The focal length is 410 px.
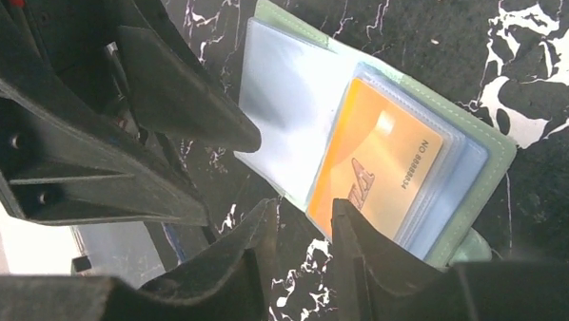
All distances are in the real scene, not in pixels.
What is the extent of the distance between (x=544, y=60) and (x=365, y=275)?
0.109 metres

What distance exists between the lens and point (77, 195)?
188 millimetres

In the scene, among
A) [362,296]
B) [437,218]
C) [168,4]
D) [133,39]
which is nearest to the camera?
[362,296]

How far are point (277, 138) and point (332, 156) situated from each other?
4.4cm

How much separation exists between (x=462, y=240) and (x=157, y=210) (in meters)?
0.129

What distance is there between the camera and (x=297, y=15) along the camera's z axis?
0.229 meters

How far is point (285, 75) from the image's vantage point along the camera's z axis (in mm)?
218

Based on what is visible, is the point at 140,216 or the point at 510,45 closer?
the point at 510,45

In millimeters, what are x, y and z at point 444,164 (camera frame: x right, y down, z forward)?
(63, 2, 159)

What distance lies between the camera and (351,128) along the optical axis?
0.638ft

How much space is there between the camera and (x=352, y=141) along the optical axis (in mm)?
196

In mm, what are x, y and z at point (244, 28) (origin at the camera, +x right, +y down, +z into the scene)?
(-26, -87, 272)

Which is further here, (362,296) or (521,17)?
(521,17)

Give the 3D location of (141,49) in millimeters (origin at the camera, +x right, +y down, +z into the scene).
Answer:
(-68, -53, 200)

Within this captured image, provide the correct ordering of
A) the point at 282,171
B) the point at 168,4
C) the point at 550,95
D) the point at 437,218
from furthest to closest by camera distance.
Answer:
the point at 168,4, the point at 282,171, the point at 437,218, the point at 550,95

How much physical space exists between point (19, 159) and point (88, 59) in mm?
54

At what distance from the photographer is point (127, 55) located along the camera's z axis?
0.663 feet

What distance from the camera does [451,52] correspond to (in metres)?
0.160

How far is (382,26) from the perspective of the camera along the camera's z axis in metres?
0.185

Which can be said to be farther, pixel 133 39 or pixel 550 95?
pixel 133 39

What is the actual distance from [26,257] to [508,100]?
2.566m

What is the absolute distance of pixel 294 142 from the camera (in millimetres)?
232

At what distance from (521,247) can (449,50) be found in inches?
3.22
